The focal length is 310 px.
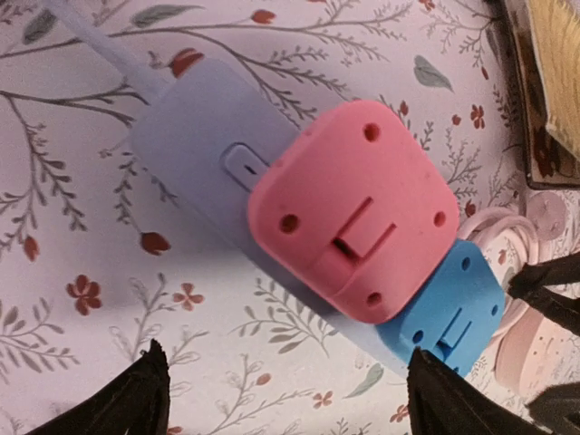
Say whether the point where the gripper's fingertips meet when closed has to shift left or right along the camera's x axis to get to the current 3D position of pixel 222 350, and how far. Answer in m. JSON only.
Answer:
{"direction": "left", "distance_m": 0.029}

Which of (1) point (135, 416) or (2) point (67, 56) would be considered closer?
(1) point (135, 416)

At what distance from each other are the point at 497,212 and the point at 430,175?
109 millimetres

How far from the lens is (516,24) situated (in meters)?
0.16

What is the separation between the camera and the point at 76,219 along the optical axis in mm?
105

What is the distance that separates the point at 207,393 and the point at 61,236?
0.316ft

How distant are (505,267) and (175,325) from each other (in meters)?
0.22

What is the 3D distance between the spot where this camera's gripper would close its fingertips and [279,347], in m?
0.04

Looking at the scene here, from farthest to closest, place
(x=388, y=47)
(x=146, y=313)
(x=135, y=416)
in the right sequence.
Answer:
1. (x=388, y=47)
2. (x=146, y=313)
3. (x=135, y=416)

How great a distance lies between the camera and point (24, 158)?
0.10m

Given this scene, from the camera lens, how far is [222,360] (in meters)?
0.13

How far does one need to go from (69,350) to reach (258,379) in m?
0.09

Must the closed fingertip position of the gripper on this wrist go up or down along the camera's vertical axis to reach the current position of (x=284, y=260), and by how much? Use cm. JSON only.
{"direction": "up", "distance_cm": 3.8}

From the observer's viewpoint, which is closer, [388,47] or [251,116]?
[251,116]

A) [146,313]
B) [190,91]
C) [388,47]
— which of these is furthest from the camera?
[388,47]

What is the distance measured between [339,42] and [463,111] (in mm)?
90

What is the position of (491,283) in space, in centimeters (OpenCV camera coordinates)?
(9.5, 3.3, 12.0)

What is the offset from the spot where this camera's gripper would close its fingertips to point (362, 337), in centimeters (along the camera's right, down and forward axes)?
(3.0, -0.1, 2.3)

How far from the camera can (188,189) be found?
92 millimetres

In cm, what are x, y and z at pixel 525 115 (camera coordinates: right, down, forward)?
(16.0, -6.6, 15.8)

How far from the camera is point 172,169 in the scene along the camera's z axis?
0.09 meters

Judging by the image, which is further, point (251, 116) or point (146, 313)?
point (146, 313)

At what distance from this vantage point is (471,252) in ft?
0.37

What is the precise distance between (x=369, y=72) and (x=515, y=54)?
129 millimetres

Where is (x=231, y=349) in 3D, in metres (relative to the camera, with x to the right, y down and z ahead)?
(-0.025, 0.061, 0.128)

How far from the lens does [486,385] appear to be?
19.8cm

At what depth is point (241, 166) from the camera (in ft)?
0.32
